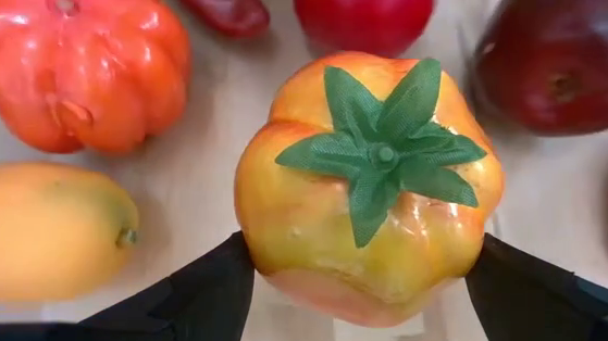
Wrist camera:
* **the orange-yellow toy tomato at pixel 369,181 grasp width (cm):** 6.3
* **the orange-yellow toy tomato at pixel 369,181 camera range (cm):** 8.0
